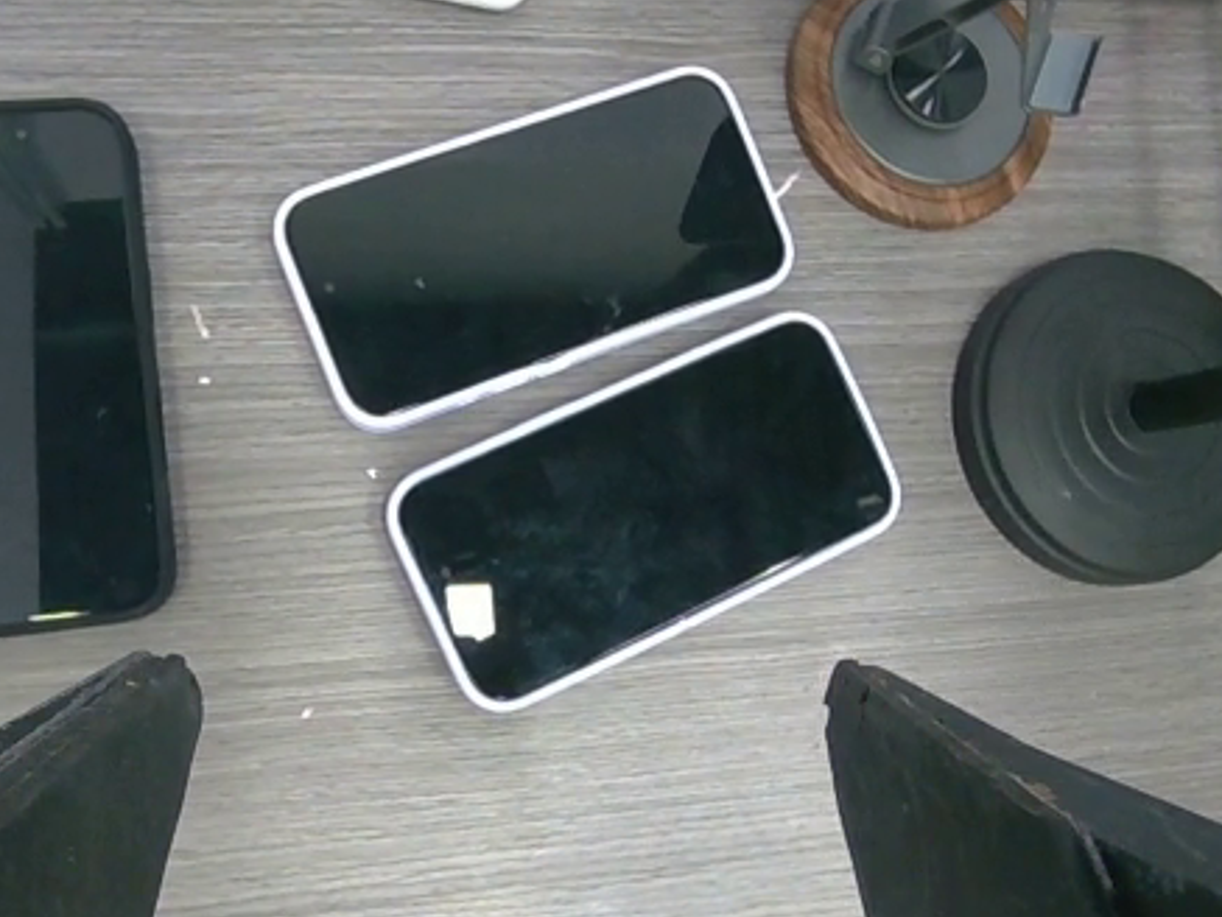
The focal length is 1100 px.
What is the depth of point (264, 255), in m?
0.33
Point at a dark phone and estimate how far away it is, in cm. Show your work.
Pixel: (627, 515)
Opposite edges: (428, 609), (862, 406)
Span in the image = √((862 − 428)² + (609 − 406)²) = 479 px
Real span ≈ 14.8 cm
Depth = focal length × real span ÷ span in the image = 1100 × 14.8 ÷ 479 = 34.0 cm
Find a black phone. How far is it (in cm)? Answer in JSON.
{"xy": [12, 362], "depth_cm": 30.4}
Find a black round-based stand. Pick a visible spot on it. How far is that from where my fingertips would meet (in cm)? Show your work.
Where the fingertips would meet: pixel (508, 677), depth ≈ 14.9 cm
Black round-based stand: pixel (1119, 398), depth ≈ 34.8 cm
Ahead = object depth − fingertip depth = 34.8 − 14.9 = 19.9 cm
Right of the fingertips ≈ 19.0 cm
Down from the fingertips ≈ -6.4 cm
Distance = √(ahead² + right² + down²) = √(19.9² + 19.0² + (-6.4)²) = 28.2 cm
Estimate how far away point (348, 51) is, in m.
0.34
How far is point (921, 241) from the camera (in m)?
0.36
